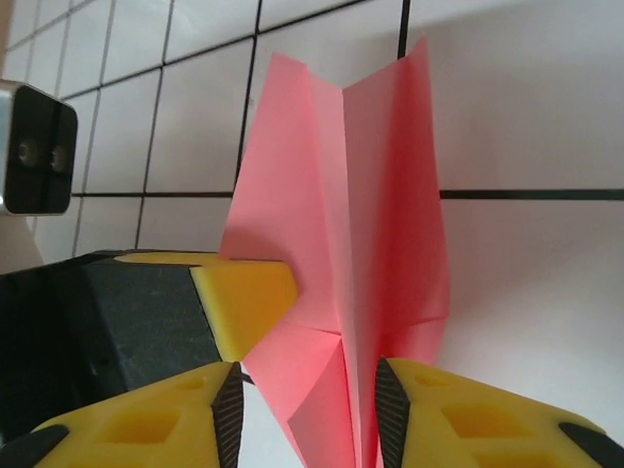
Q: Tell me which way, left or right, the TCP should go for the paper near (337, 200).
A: The answer is right.
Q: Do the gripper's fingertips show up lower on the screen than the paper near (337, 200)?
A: Yes.
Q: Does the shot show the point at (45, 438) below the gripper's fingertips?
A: Yes.
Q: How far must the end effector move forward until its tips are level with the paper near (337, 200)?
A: Looks like 7.5 centimetres.
